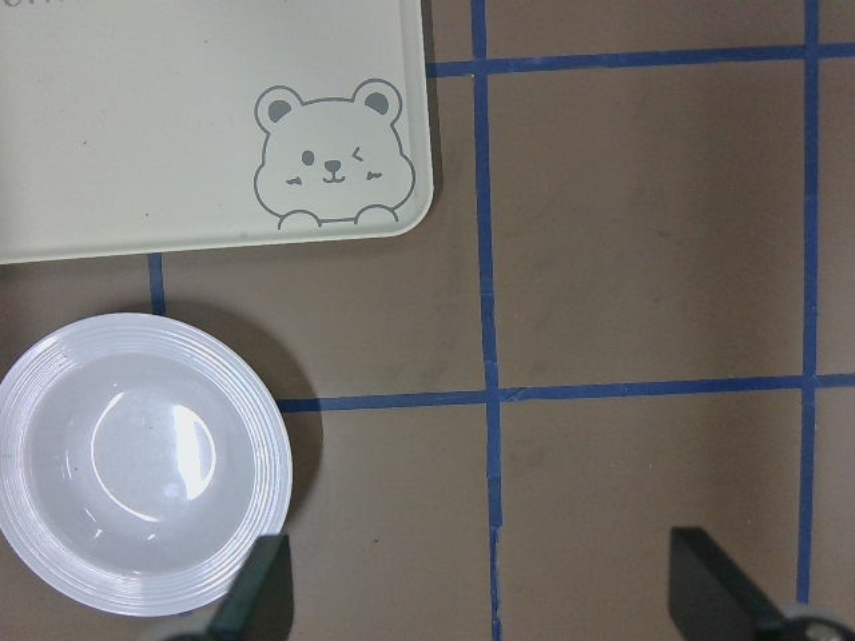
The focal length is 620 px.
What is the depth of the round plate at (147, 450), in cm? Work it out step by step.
Physical span ~ 22.3 cm
Opposite edges: (145, 315), (145, 614)
Apparent span = 614 - 315 = 299 px
Depth = focal length * physical span / apparent span = 620 * 22.3 / 299 = 46.2 cm
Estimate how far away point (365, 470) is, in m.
0.48
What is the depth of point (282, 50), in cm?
43.9
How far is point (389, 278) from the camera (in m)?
0.46
